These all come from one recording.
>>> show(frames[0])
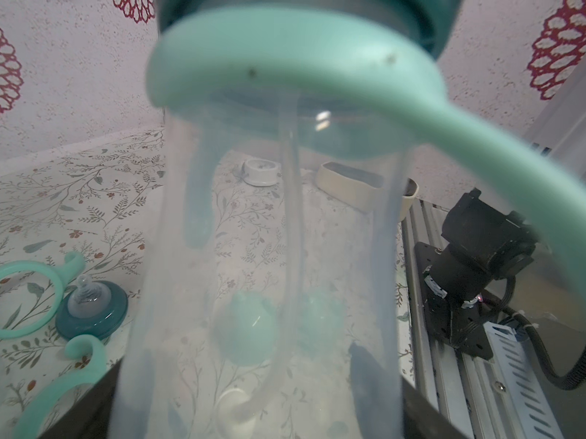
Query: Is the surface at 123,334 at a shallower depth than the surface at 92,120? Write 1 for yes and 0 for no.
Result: 1
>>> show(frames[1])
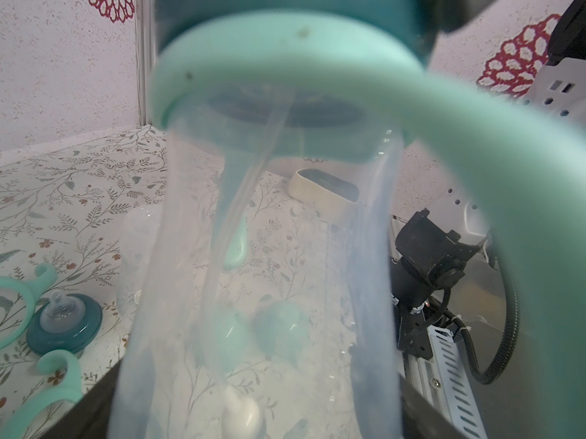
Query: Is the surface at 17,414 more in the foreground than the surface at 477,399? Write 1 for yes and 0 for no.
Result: 1
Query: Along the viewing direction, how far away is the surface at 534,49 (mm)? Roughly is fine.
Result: Approx. 507 mm.
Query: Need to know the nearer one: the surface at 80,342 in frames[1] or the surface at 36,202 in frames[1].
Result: The surface at 80,342 in frames[1].
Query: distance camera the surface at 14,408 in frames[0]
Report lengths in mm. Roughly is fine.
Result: Approx. 171 mm.
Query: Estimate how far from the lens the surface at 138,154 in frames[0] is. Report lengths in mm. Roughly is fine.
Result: Approx. 529 mm.
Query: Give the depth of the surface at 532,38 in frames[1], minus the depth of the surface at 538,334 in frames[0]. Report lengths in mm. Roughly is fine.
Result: 120 mm.
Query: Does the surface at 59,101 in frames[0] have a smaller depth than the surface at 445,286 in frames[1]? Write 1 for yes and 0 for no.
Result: 0
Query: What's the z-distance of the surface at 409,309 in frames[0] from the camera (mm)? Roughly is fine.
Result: Approx. 373 mm.
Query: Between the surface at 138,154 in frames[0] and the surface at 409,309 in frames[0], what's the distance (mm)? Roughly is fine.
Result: Approx. 603 mm.
